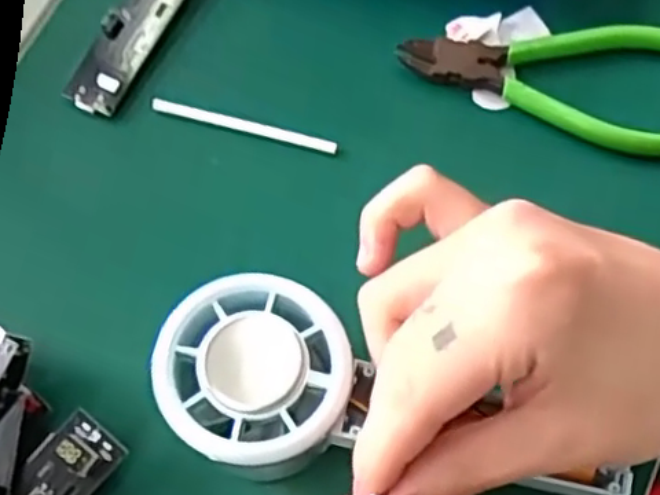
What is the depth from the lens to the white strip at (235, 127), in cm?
33.1
